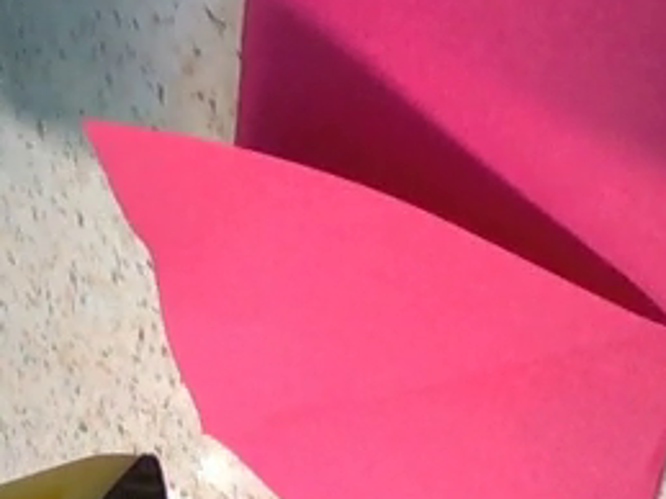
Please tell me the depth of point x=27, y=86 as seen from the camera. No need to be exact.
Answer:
25 cm
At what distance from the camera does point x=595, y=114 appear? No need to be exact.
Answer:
12 cm
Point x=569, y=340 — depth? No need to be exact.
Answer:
14 cm
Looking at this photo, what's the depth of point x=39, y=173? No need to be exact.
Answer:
26 cm
